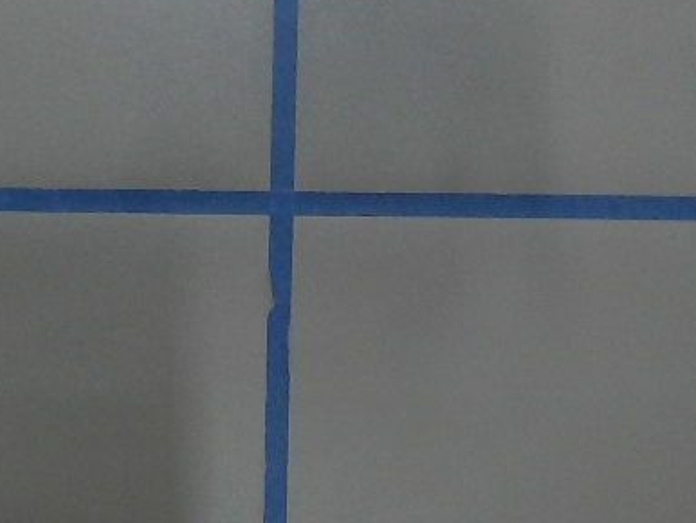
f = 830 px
Find the depth of the spot at pixel column 613, row 237.
Options: 35.5 cm | 6.5 cm | 11.5 cm | 20.2 cm

35.5 cm

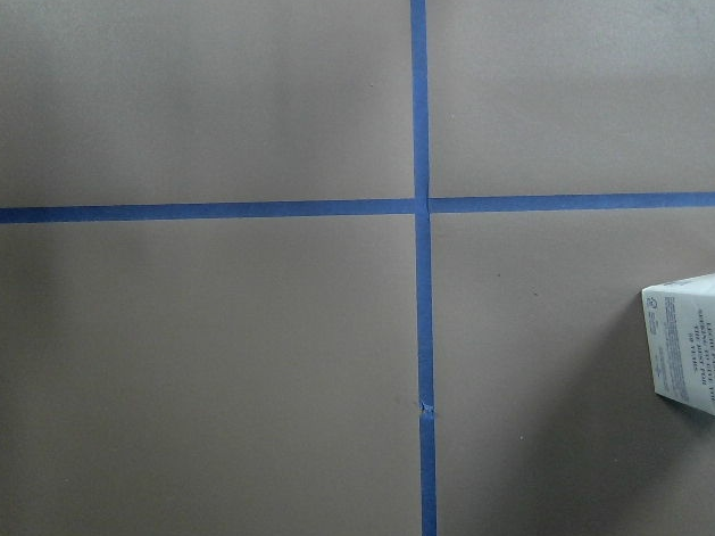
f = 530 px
Find the depth of the spot at pixel column 595, row 175.
Options: 56.5 cm | 34.6 cm | 21.2 cm

34.6 cm

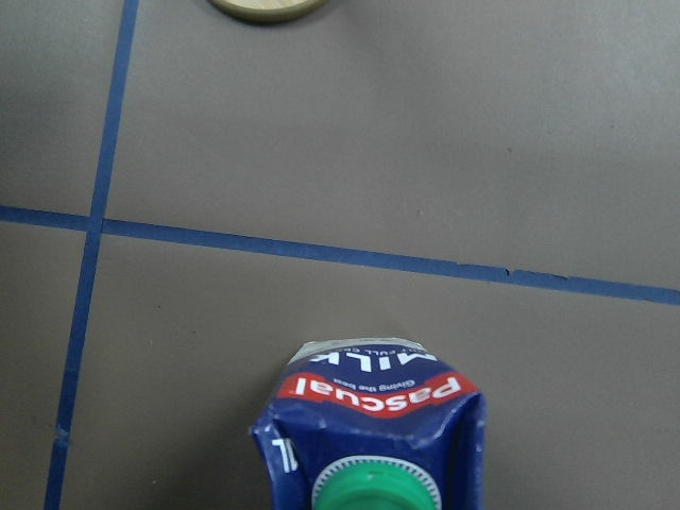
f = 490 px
Find the depth of the spot at pixel column 418, row 154.
Options: 53.8 cm | 31.8 cm | 18.8 cm

31.8 cm

